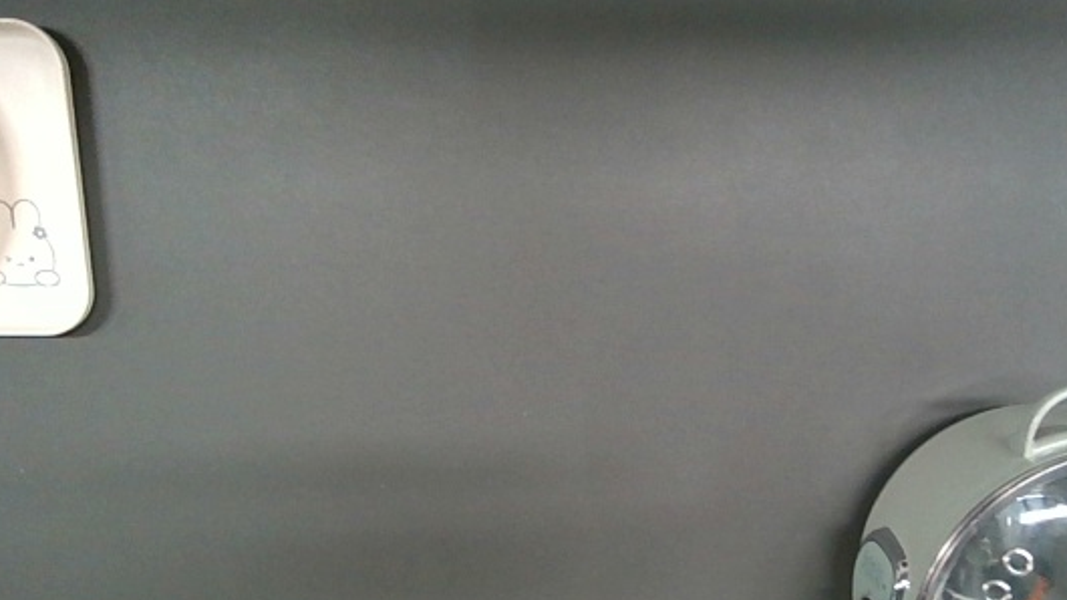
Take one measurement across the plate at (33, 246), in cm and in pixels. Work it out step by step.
Physical span: about 22.1 cm
Edge pixels: (35, 27), (35, 335)
Span in the image = 335 - 27 = 308 px
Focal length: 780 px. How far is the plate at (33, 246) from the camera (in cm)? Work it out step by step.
Distance = focal length * physical span / span in the image = 780 * 22.1 / 308 = 56.0 cm
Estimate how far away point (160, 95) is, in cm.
55.4
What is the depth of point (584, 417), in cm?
58.2
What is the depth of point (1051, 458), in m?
0.48
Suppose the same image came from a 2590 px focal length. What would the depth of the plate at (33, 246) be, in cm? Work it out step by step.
Distance = focal length * physical span / span in the image = 2590 * 22.1 / 308 = 185.8 cm
